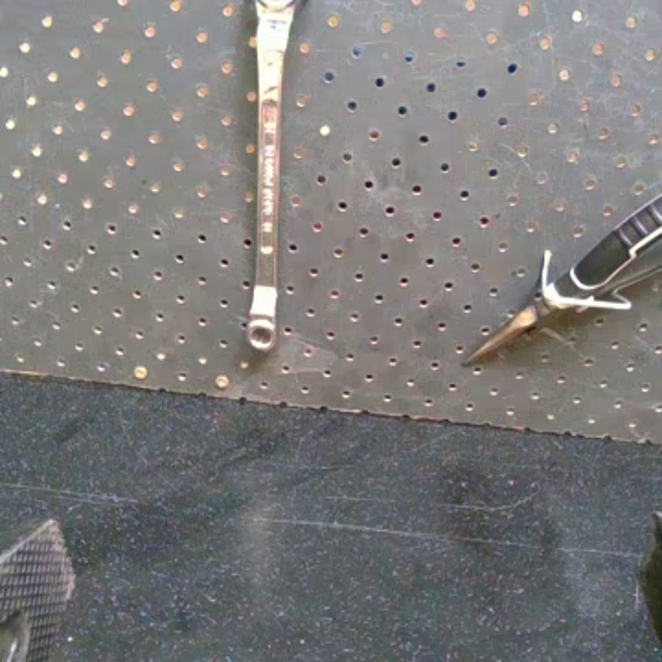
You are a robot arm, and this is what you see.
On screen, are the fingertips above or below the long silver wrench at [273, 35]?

below

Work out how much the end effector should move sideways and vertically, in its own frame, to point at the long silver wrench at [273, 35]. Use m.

0.047 meters to the left, 0.074 meters up

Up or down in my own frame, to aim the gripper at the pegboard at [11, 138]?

up

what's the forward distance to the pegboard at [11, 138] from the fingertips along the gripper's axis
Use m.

0.251 meters

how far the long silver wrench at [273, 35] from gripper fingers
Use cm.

25.1 centimeters

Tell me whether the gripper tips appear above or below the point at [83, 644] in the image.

above

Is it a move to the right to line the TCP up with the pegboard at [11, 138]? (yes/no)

no

